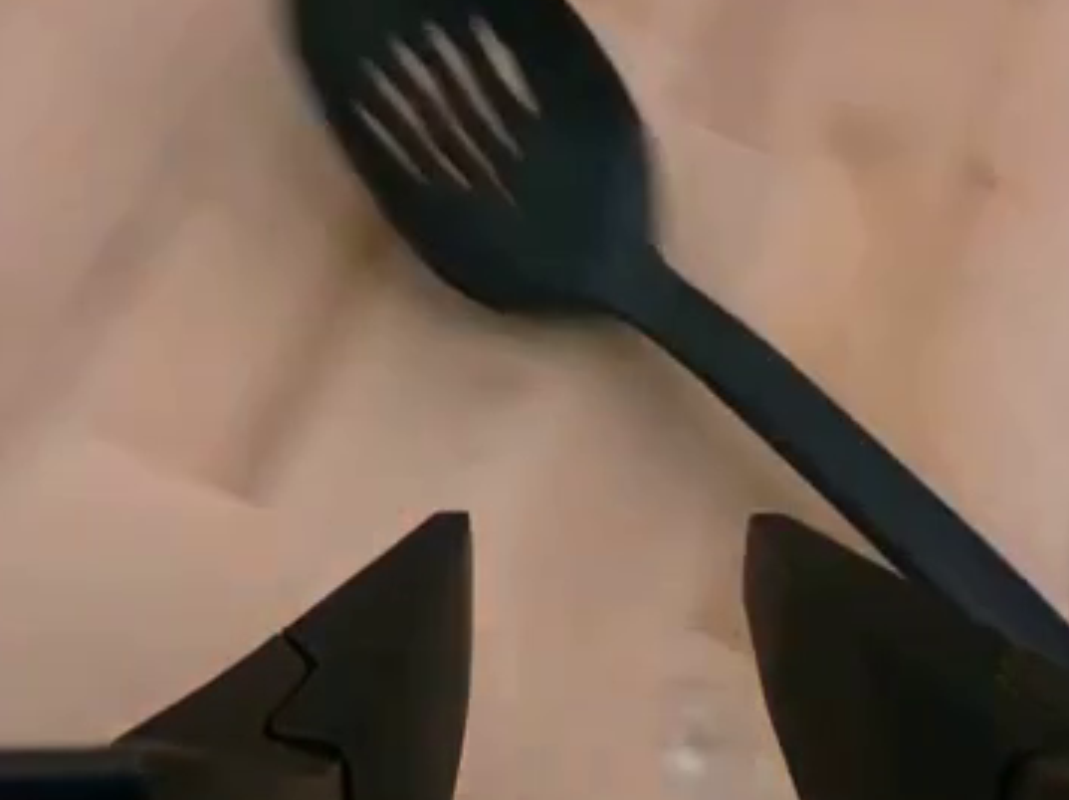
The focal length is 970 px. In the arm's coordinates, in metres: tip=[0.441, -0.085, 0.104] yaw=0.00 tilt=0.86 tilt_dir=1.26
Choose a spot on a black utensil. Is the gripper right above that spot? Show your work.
Black utensil: at (473, 97)
Spot straight below the gripper: (431, 678)
Error right in the picture ≈ -0.001 m
Error up in the picture ≈ 0.123 m
Picture right, in the arm's axes = (cos(yaw), sin(yaw)) = (cos(0.00), sin(0.00)) = (1.000, 0.000)
Picture up, in the arm's axes = (-sin(yaw), cos(yaw)) = (0.000, 1.000)
Move = error right × picture right + error up × picture up = -0.001 × (1.000, 0.000) + 0.123 × (0.000, 1.000) = (-0.001, 0.123) m
New position = tip + move = (0.441, -0.085) + (-0.001, 0.123) = (0.440, 0.038) m
Length of the move = √((-0.001)² + 0.123²) = 0.123 m
Lined up (within 0.02 m)? 0.123 ≥ 0.02, so no
